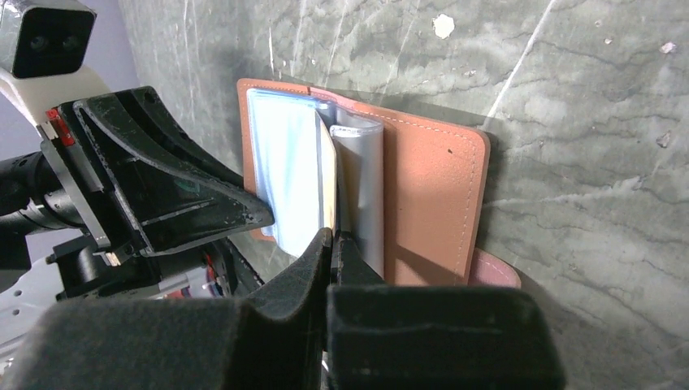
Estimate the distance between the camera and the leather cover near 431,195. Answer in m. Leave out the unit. 0.123
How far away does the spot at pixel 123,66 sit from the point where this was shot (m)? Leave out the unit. 0.573
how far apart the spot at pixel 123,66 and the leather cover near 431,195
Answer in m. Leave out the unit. 0.638
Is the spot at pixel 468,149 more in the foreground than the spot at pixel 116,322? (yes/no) no
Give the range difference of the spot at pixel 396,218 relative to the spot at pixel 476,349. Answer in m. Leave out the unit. 0.112
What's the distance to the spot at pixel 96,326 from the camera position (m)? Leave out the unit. 0.032
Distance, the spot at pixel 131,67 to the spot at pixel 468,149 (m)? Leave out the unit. 0.650
